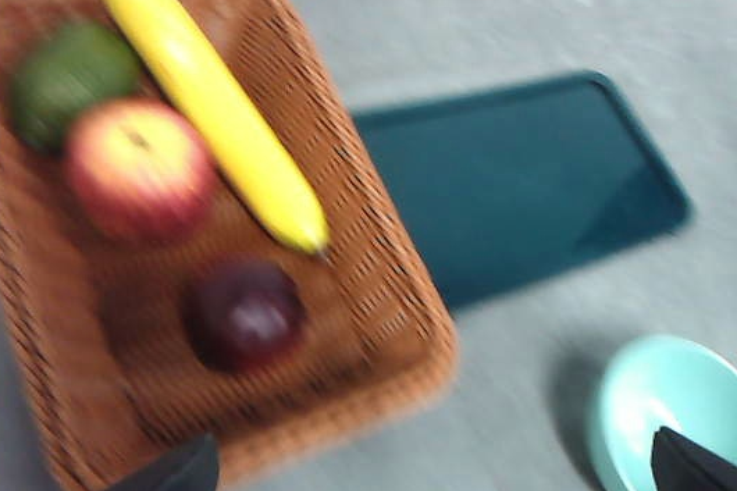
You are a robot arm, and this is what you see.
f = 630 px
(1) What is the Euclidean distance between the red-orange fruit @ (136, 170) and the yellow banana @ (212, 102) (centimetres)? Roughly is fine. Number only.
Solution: 7
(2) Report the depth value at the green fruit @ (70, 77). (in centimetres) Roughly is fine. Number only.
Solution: 34
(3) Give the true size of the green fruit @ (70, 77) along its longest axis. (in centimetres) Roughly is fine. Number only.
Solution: 7
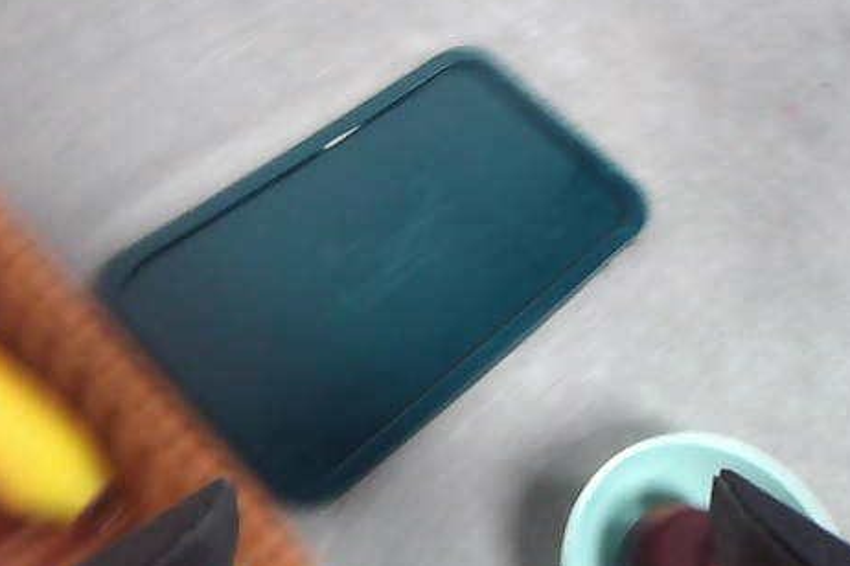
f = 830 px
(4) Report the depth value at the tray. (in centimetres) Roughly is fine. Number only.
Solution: 43
